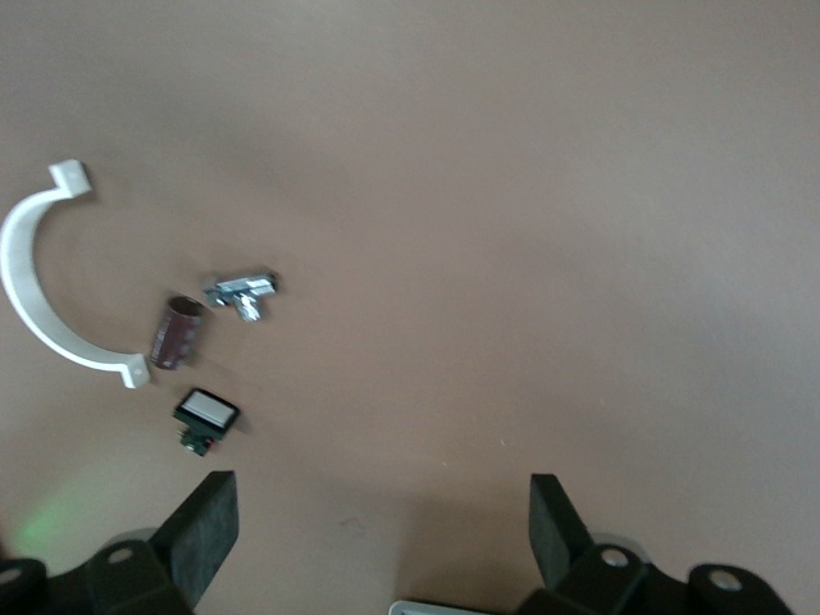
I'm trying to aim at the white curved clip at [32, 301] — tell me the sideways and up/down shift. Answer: Left: 33 cm / up: 5 cm.
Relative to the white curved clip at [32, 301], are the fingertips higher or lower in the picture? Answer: Lower.
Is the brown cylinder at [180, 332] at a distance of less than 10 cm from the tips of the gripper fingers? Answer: No.
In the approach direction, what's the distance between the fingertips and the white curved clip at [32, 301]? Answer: 28 cm.
